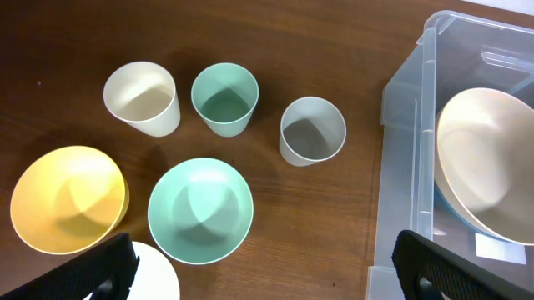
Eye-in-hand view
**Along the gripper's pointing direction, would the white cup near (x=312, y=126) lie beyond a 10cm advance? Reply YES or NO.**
YES

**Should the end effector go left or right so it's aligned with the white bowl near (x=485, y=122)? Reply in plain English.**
Right, that's it.

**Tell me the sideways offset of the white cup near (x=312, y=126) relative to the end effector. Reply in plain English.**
Just about 6.2cm right.

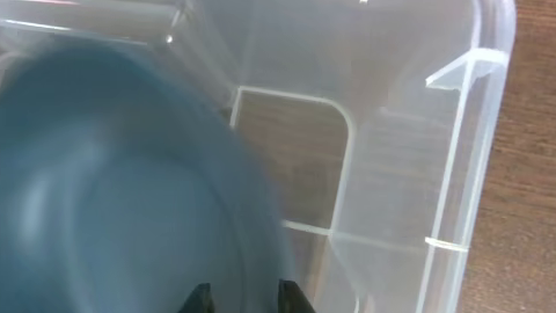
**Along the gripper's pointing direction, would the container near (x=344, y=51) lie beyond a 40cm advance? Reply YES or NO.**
NO

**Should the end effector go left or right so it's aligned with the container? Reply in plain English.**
Right, that's it.

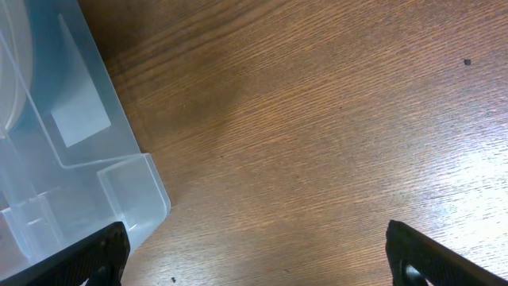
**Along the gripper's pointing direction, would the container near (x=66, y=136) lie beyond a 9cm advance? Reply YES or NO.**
YES

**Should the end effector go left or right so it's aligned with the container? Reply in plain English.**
Left, that's it.

